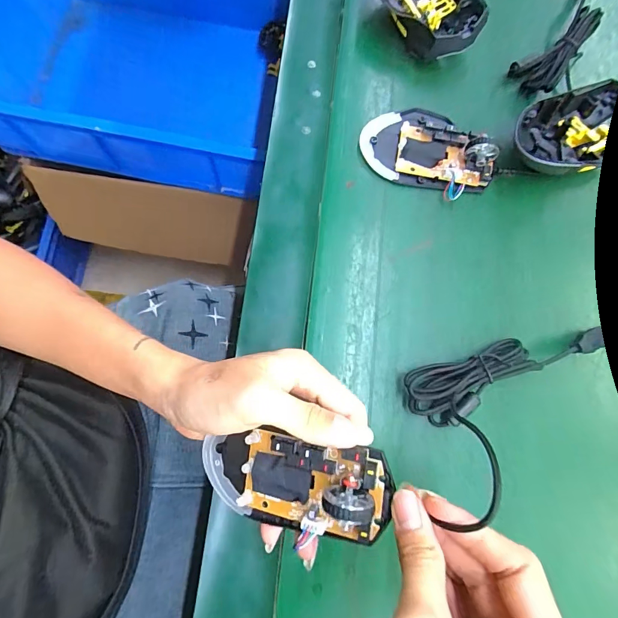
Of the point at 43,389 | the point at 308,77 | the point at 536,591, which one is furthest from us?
the point at 308,77

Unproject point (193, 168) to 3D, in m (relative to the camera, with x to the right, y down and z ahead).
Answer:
(-0.197, -0.241, 0.648)

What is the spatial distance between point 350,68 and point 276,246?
0.607 ft

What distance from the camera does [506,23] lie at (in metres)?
0.364

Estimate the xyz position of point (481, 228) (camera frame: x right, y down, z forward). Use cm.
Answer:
(14.3, -6.7, 32.4)

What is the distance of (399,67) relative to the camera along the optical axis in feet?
1.142

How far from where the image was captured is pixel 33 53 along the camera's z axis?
2.091ft

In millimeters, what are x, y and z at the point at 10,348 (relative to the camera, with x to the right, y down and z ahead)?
(-224, 29, 284)

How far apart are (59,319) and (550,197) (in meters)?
0.398

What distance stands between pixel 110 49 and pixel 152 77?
8.9 cm

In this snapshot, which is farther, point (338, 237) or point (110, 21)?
point (110, 21)

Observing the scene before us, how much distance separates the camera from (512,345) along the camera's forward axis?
11.56 inches

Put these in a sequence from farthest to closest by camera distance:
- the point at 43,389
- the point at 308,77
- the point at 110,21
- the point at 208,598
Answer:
the point at 110,21
the point at 308,77
the point at 43,389
the point at 208,598

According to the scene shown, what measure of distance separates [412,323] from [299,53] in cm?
26.3

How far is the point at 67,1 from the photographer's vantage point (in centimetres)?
66.9

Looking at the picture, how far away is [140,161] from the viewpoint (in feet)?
2.139

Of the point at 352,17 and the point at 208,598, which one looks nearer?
the point at 208,598

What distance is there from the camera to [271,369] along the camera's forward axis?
0.218m

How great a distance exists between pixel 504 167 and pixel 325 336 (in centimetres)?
20.7

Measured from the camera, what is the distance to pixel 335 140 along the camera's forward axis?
0.333 metres

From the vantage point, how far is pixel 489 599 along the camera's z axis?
182 mm

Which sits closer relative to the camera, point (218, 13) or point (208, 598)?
point (208, 598)

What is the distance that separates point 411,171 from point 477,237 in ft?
0.253
